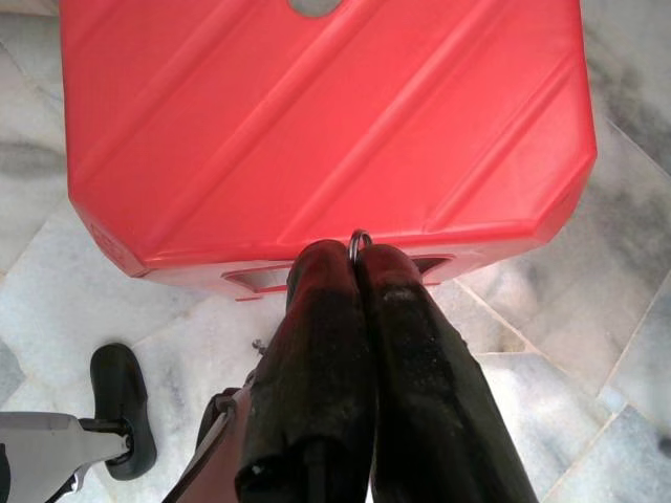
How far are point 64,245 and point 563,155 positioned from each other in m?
0.686

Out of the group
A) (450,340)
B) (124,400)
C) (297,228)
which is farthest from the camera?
(124,400)

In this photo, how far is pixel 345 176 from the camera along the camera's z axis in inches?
8.11

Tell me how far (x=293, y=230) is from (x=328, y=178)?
30 mm

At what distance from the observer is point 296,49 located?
0.211 metres

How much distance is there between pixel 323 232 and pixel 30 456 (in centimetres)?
39.0

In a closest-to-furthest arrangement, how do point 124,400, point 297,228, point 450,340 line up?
point 450,340, point 297,228, point 124,400

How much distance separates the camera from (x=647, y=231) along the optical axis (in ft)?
2.092

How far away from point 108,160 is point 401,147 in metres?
0.144

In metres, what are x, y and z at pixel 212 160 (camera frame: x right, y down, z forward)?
(-0.059, -0.041, 0.208)

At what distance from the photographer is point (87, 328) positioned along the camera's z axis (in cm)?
63.8

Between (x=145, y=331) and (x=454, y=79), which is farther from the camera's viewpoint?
(x=145, y=331)

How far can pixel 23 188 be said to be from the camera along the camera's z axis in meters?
0.658

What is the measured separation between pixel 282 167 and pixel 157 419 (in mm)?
566

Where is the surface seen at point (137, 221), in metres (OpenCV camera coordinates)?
(-0.095, -0.011, 0.207)

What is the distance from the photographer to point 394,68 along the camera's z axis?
0.210 m

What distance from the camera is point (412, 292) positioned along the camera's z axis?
7.0cm

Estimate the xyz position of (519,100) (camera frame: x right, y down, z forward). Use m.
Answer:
(0.093, -0.072, 0.209)

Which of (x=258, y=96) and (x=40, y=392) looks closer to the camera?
(x=258, y=96)

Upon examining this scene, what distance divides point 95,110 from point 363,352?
8.31 inches

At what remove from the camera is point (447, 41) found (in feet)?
0.693

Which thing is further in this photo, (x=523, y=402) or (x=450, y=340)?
(x=523, y=402)

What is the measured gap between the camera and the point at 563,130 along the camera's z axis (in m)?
0.208
